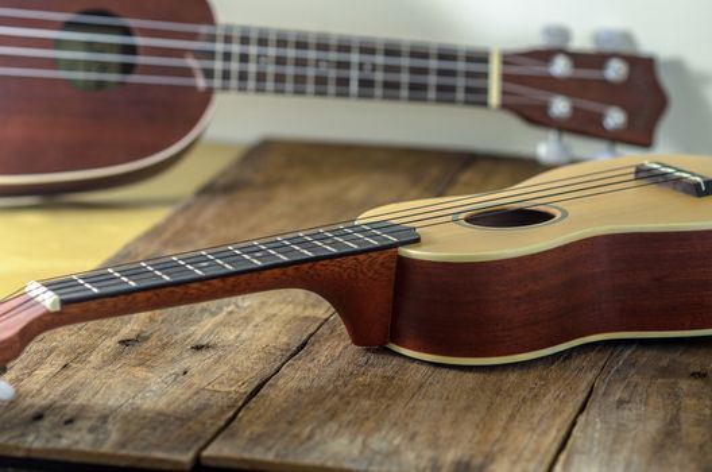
Distance of the ukulele neck at <220, 264> relative to the ukulele headstock at <585, 93>? Use m. Answer in a sentence. I get 0.411 m.
How much distance lies between the ukulele bridge at <674, 178> and the surface at <120, 37>, point to point? Use m. Tell me briefly. ~0.378 m
i need the depth for the ukulele neck at <220, 264>
Use m. Tell me briefly. Roughly 0.918 m from the viewpoint.
